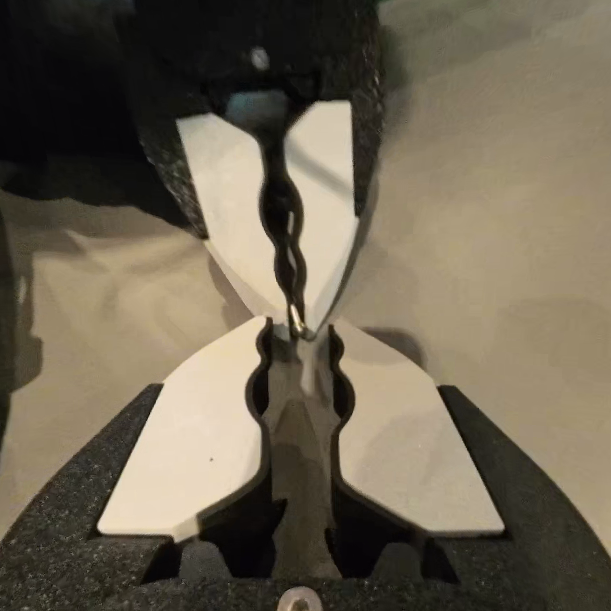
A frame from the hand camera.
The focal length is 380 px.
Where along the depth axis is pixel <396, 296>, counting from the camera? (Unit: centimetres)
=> 18.9 centimetres
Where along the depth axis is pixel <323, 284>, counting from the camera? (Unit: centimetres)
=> 15.9 centimetres
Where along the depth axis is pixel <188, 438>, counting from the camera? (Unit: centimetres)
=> 7.5 centimetres
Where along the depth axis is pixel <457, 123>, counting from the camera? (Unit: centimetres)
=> 25.0 centimetres
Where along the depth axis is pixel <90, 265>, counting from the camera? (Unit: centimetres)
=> 19.7 centimetres
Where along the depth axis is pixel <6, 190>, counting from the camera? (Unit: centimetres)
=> 22.2 centimetres
